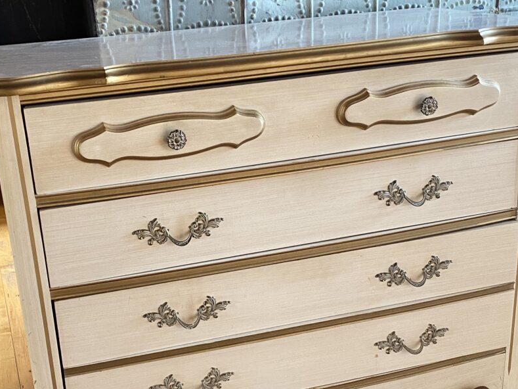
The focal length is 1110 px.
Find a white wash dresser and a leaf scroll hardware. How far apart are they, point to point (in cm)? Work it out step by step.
White wash dresser: pixel (266, 226), depth ≈ 199.7 cm
Leaf scroll hardware: pixel (164, 232), depth ≈ 193.9 cm
Offset in the image plane ≈ 18.0 cm
Depth offset = 199.7 − 193.9 = 5.8 cm
Total distance = √(offset in the image plane² + depth offset²) = √(18.0² + 5.8²) = 18.9 cm
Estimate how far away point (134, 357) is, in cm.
201.4
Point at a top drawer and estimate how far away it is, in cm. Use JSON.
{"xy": [272, 122], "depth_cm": 193.1}
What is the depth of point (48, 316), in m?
1.936
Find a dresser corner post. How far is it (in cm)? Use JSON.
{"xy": [35, 306], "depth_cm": 192.5}
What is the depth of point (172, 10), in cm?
230.8
